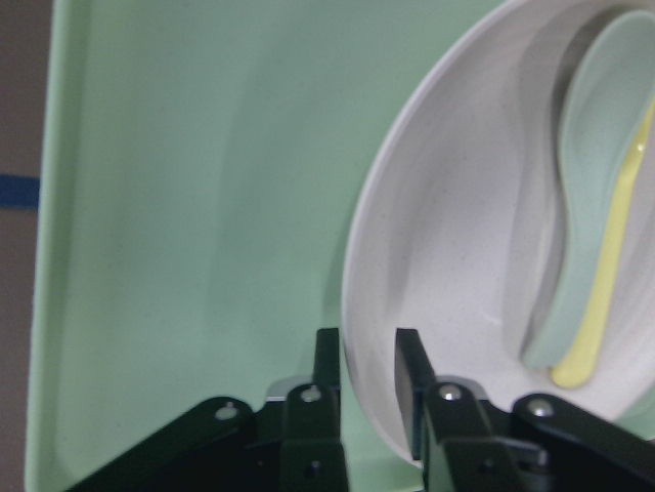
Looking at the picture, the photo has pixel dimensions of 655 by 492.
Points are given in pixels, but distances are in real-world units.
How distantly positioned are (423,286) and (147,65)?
118 mm

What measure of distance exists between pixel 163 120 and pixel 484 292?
0.455ft

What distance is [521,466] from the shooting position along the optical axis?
9.0cm

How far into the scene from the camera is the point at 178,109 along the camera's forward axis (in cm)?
13.4

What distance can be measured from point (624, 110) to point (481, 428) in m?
0.15

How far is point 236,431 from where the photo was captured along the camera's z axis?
10.5 centimetres

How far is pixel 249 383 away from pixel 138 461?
80mm

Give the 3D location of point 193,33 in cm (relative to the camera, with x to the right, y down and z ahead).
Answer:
(-3.9, -5.7, 13.0)

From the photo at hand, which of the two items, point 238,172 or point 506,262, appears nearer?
point 238,172

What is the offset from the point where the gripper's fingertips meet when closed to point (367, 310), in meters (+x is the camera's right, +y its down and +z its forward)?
(0.000, -0.015, 0.011)

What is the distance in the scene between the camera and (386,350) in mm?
181

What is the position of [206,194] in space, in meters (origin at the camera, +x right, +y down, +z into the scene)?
(-0.039, -0.015, 0.145)

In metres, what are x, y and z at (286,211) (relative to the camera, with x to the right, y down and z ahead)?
(-0.016, -0.011, 0.157)

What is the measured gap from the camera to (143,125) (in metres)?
0.13

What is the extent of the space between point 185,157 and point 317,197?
0.04 m

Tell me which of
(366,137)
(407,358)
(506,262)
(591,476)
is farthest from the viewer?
(506,262)

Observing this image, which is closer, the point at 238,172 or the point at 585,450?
the point at 585,450

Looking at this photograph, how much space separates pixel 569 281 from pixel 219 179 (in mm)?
148

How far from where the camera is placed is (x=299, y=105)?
0.15 metres

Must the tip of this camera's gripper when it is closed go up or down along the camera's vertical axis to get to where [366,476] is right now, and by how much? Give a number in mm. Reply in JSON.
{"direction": "down", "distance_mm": 64}

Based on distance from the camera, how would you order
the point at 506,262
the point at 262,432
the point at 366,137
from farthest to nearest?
the point at 506,262, the point at 366,137, the point at 262,432

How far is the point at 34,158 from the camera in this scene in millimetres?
124

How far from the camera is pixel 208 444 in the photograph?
10.0cm

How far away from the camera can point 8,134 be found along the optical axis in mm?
120

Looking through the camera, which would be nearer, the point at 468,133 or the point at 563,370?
the point at 468,133

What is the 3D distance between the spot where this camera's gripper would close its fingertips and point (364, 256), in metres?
0.04

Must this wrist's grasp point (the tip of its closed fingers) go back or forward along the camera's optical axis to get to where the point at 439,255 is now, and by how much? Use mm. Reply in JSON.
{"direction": "forward", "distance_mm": 22}
